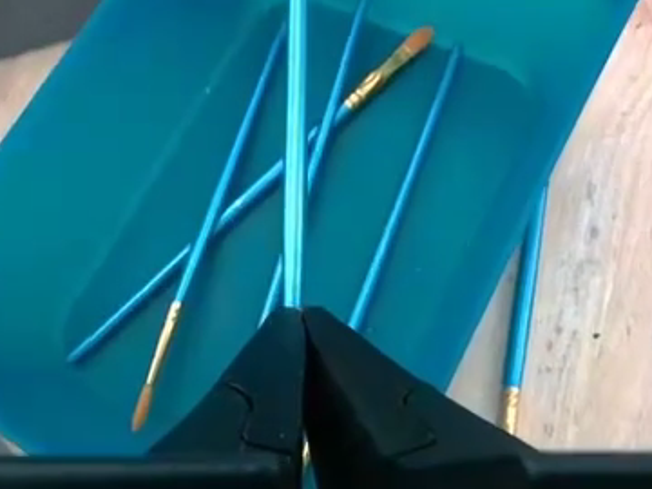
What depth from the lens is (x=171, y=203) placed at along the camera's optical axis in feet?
0.68

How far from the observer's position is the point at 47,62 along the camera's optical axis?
23.1 centimetres

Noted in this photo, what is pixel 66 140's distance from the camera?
165 millimetres

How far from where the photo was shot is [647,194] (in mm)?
202

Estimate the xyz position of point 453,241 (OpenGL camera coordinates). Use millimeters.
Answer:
(41, 1, -199)

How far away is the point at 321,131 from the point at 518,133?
6.6 cm

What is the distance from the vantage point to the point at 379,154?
209mm

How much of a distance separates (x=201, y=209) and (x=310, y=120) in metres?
0.05

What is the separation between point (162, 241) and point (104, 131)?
0.148 ft

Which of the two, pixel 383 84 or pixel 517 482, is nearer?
pixel 517 482

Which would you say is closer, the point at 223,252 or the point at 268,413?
the point at 268,413

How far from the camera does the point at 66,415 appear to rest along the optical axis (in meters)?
0.17

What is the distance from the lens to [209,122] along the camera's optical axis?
216 mm

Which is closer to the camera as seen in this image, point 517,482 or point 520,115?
point 517,482

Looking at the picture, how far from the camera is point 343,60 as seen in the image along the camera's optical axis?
21.6 centimetres

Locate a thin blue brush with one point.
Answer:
[294, 107]

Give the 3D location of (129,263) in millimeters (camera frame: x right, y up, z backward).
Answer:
(-70, -7, -202)

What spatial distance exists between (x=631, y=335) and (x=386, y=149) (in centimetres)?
9.4
